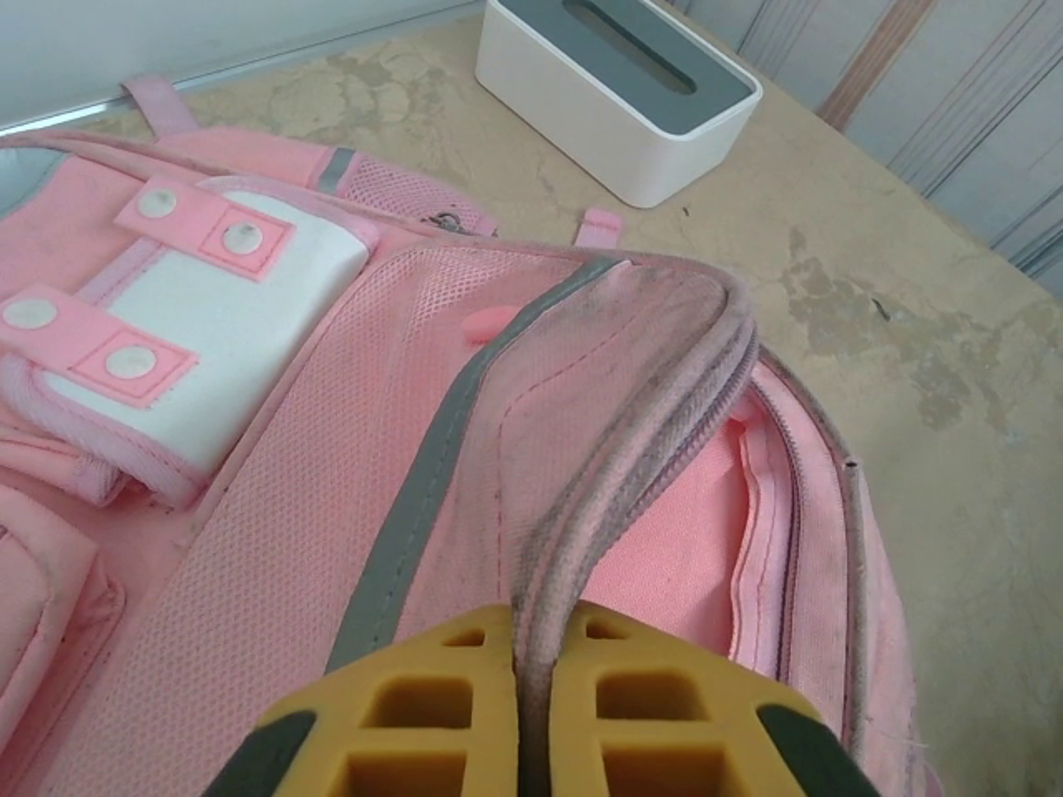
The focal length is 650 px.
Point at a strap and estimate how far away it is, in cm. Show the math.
Pixel: (153, 92)
Endpoints: (145, 116), (179, 94)
Size in the image = sqrt((179 - 145)^2 + (116 - 94)^2) = 40 px
Actual size ≈ 2.6 cm
Depth = focal length * actual size / size in the image = 650 * 2.6 / 40 = 42.2 cm
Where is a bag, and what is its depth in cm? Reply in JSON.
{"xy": [296, 399], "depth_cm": 19.0}
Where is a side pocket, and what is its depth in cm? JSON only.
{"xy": [60, 605], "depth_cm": 16.1}
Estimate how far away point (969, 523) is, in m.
0.375
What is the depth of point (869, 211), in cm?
51.5
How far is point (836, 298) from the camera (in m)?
0.451
